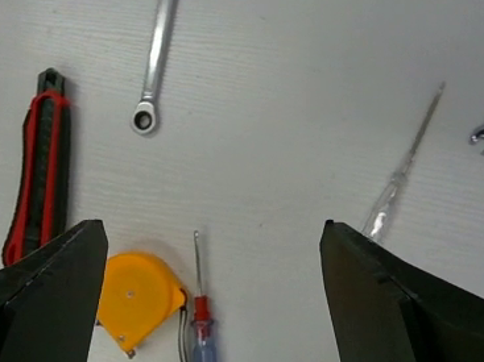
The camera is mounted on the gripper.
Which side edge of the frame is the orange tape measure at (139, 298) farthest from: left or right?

right

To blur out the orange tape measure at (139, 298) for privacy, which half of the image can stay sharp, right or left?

right

